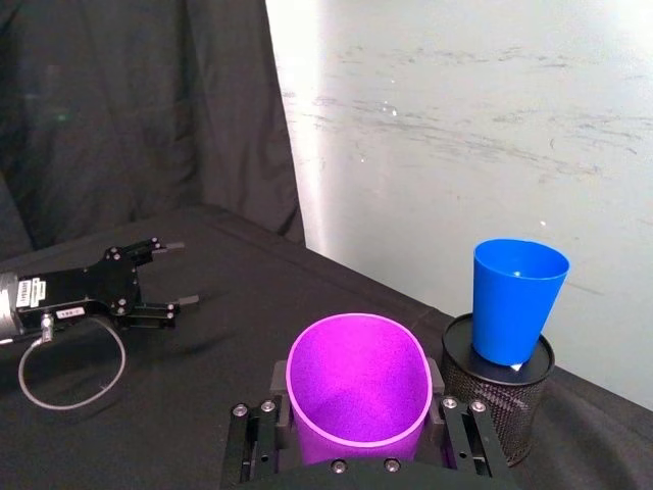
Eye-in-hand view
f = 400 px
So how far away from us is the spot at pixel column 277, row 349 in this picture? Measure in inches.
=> 18.4 inches
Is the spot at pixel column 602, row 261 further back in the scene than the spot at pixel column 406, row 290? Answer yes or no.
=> No
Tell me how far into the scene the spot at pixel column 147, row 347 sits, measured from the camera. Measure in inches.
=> 18.7 inches
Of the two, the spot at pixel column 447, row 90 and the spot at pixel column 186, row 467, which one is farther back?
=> The spot at pixel column 447, row 90
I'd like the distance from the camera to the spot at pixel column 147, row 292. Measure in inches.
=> 22.9 inches
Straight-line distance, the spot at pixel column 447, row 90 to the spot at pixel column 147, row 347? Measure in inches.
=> 24.4 inches
